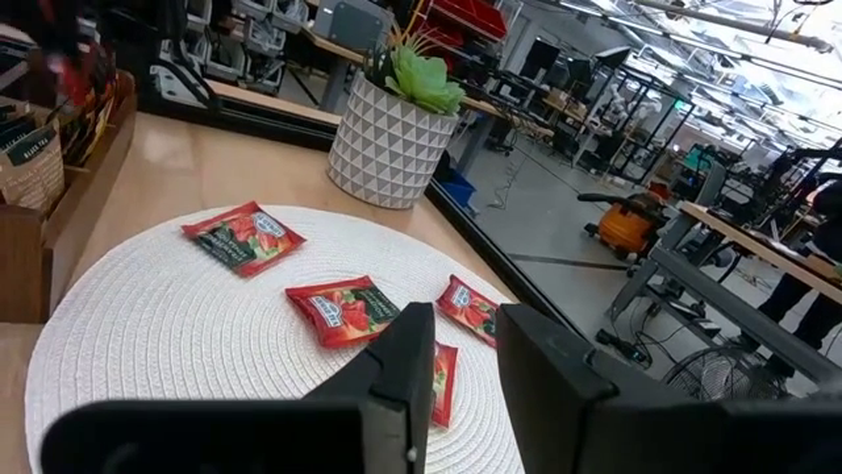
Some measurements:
the red tea sachet seen at (244, 237) side relative to gripper (left/right) ... Left.
lens-to-red tea sachet seen at (244, 237) distance ... 33.4 centimetres.
Euclidean distance to the wooden tray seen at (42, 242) from fingertips ... 20.7 centimetres.
